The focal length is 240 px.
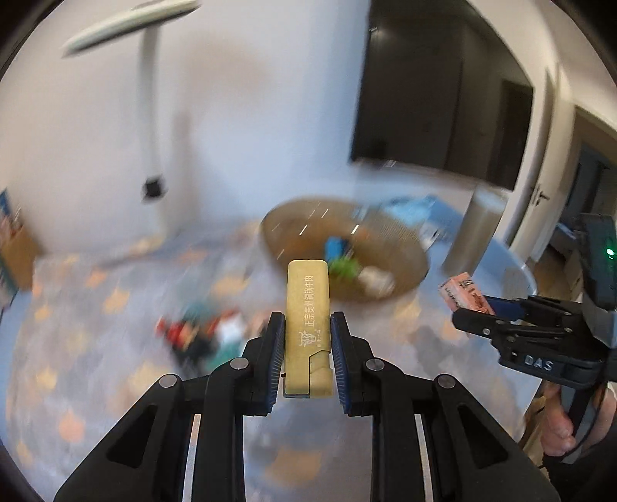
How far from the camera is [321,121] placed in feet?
1.401

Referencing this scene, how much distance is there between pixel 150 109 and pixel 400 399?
1.284 feet

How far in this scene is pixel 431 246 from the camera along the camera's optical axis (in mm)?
510

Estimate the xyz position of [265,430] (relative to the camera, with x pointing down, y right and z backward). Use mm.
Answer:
(168, -39, -184)

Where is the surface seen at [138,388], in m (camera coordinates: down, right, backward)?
(0.147, -0.188, -0.187)

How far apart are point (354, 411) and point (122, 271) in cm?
40.2

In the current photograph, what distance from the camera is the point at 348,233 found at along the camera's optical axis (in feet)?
1.525

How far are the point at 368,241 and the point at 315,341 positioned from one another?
1.219ft

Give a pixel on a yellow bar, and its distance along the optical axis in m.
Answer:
(307, 309), 0.125 m

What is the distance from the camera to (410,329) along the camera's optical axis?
0.305 meters

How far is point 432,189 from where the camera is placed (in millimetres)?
673

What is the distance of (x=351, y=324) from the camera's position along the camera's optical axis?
1.003 ft

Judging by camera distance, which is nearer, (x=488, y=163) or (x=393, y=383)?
(x=393, y=383)

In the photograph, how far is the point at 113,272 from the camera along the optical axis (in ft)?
0.996

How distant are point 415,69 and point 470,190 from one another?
2.158 feet

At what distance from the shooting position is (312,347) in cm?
10.8

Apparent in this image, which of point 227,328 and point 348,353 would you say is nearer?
point 348,353

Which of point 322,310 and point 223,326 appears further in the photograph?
point 223,326
